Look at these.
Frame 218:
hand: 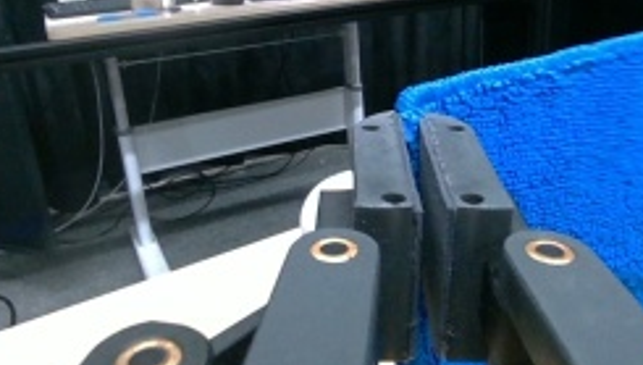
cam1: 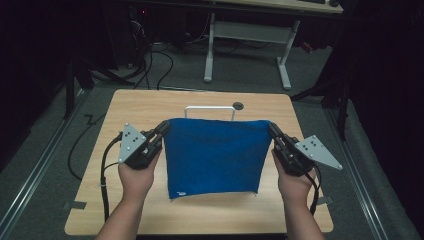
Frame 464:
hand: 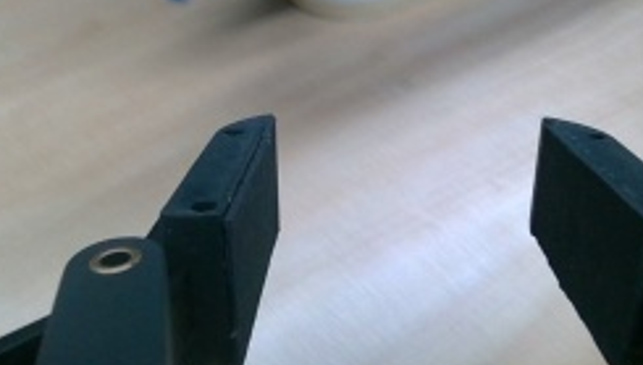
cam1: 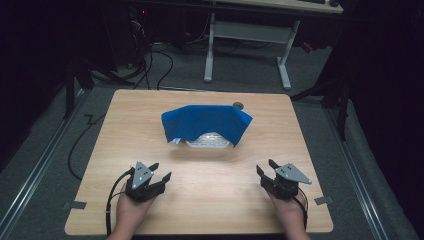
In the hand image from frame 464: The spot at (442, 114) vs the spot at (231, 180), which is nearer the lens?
spot at (231, 180)

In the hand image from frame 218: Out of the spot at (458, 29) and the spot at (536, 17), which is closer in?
spot at (536, 17)

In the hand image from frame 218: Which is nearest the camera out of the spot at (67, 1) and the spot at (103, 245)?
spot at (67, 1)

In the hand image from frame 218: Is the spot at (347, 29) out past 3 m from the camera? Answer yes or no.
no

